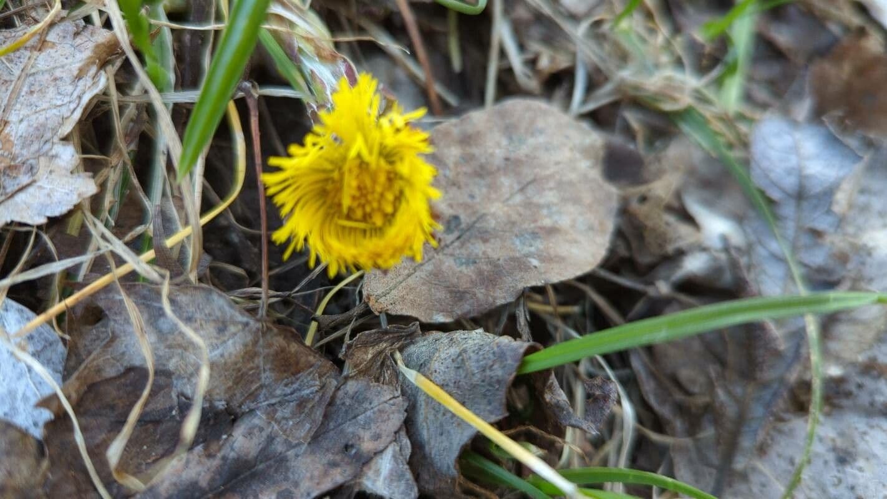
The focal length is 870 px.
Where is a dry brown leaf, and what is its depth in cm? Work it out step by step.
Location: (222, 332)
Edge pixels: (73, 335), (334, 370)
Apparent size = sqrt((334 - 73)**2 + (370 - 335)**2) = 263 px
True size ~ 3.4 cm
Depth = focal length * true size / apparent size = 870 * 3.4 / 263 = 11.2 cm
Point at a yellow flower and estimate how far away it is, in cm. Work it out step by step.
Location: (355, 185)
Edge pixels: (334, 274), (375, 81)
Apparent size = sqrt((375 - 334)**2 + (274 - 81)**2) = 197 px
True size ~ 2.5 cm
Depth = focal length * true size / apparent size = 870 * 2.5 / 197 = 11.0 cm
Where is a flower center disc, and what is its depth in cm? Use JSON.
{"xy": [370, 195], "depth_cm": 11.2}
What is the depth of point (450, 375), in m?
0.114
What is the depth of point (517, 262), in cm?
12.7
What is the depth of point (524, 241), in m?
0.129
